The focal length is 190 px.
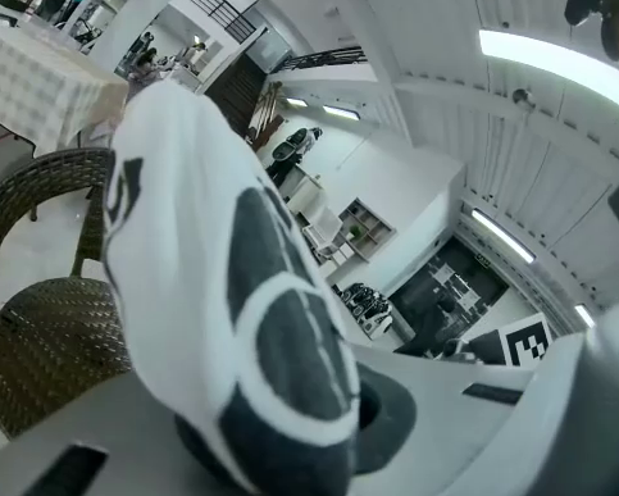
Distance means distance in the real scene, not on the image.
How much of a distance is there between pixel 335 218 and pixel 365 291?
4.056 feet

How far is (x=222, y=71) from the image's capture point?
227.1 centimetres

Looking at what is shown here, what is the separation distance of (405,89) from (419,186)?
4.569 feet

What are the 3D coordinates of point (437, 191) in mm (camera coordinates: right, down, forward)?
(1884, -789, 2520)

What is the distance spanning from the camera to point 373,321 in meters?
2.686

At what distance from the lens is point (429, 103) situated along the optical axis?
6.519 feet

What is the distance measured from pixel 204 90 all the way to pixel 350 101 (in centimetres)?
285.6

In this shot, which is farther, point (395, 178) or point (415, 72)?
point (395, 178)

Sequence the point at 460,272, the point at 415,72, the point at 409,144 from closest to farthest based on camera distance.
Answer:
the point at 415,72 → the point at 409,144 → the point at 460,272

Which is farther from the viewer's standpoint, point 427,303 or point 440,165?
point 427,303

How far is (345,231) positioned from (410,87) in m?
2.211

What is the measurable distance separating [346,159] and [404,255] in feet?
6.951

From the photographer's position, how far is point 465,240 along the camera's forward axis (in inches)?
157.08

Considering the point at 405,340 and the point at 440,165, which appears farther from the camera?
the point at 405,340

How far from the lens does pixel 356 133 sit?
11.914 feet

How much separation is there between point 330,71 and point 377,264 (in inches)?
146.99

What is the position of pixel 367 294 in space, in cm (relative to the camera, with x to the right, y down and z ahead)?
(88.3, 70.7, 290.9)

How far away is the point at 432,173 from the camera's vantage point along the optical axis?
2614 mm

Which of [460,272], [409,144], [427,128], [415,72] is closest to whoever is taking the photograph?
[415,72]

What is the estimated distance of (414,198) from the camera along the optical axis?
2692 millimetres

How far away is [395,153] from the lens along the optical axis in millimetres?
3044

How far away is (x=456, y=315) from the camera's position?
3.872 metres

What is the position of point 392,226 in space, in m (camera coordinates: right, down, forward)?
(1.230, -0.309, 2.757)
